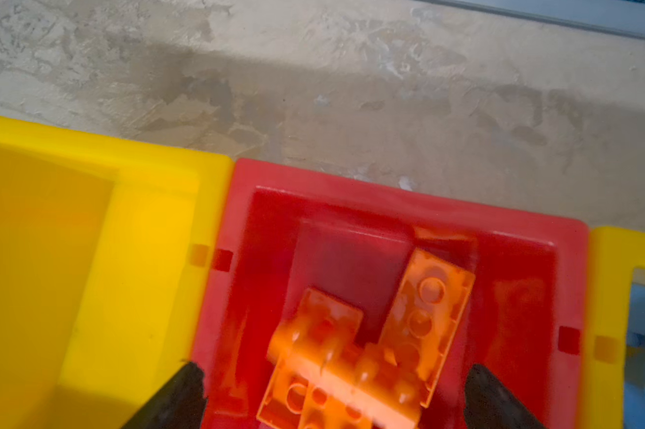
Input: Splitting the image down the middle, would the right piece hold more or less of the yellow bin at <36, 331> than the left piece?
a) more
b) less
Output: b
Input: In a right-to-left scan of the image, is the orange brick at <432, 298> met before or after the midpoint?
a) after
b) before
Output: b
